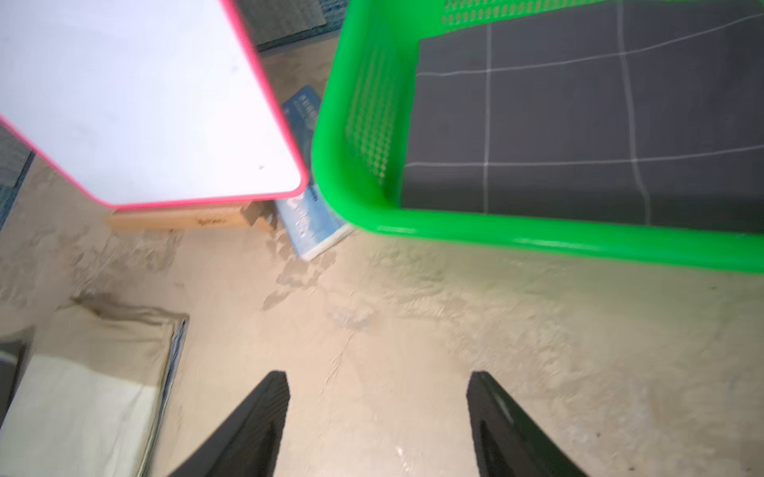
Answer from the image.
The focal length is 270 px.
TCP correction for the basket located at (x=362, y=131): left by 0.014 m and up by 0.061 m
TCP correction for the cloth located at (x=590, y=111): right by 0.171 m and up by 0.075 m
